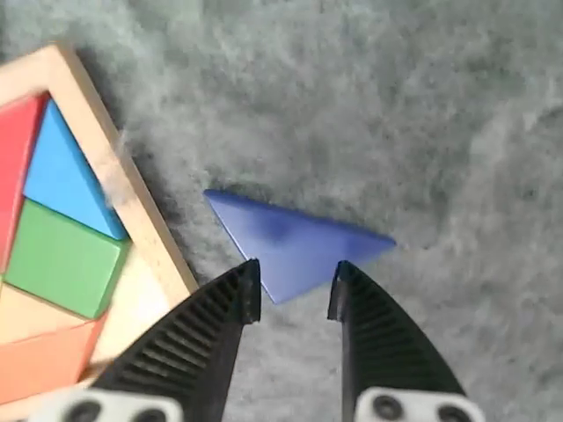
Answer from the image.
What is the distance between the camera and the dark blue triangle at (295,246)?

About 14.1 centimeters

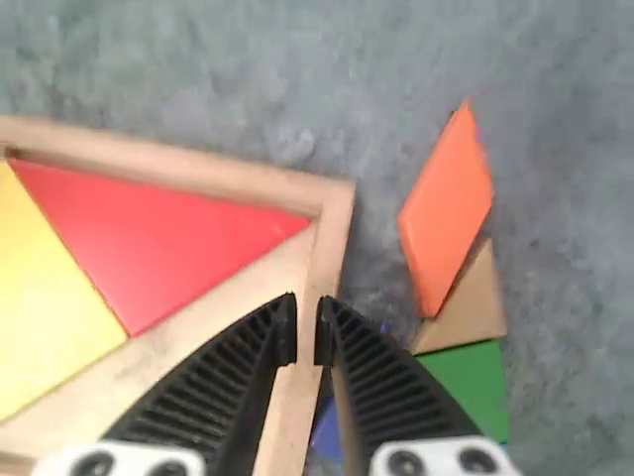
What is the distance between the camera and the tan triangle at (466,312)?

About 15.8 centimeters

